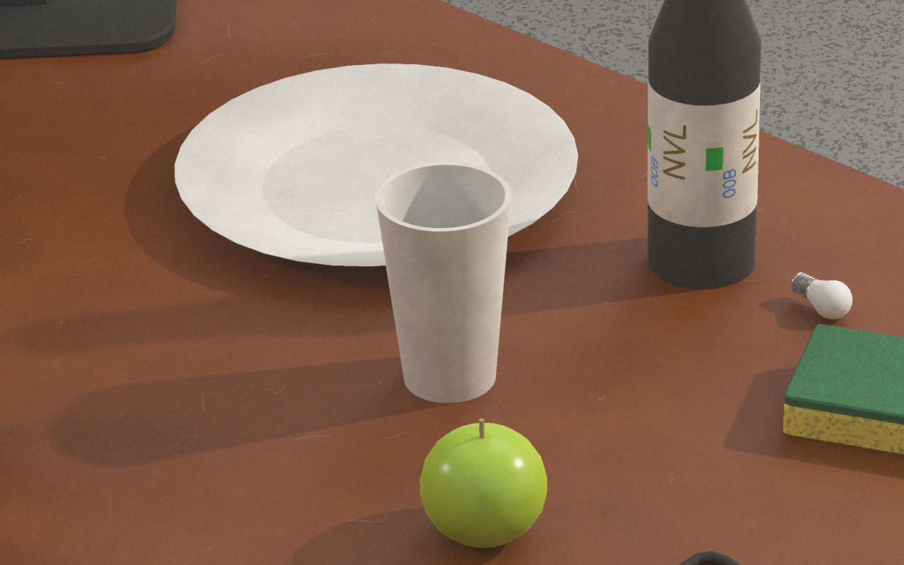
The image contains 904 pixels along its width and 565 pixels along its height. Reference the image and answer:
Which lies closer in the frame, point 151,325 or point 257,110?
point 151,325

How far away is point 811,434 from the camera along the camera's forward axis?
1592mm

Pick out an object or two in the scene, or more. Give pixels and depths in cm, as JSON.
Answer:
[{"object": "bulb", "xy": [824, 295], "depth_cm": 167.8}, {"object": "plate", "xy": [348, 139], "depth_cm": 186.3}]

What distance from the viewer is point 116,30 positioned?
1977 mm

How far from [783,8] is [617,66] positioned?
0.233 meters

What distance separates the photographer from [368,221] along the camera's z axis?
5.848 feet

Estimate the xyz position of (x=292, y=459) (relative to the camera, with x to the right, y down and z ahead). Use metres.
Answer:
(-0.081, 0.090, 1.594)

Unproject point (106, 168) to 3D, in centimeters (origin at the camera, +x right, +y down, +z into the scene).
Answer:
(-20.4, -6.7, 185.0)

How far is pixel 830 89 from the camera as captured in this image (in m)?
3.420

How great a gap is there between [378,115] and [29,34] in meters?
0.249

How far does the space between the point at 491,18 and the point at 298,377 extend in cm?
196.5

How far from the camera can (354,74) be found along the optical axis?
190.2cm

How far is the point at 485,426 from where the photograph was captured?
1517 millimetres

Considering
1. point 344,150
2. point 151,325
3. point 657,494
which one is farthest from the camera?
point 344,150

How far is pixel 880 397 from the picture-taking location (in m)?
1.581

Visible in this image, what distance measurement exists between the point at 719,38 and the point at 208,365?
1.053 ft

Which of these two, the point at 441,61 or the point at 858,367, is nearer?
the point at 858,367

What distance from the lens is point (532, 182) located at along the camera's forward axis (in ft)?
5.896
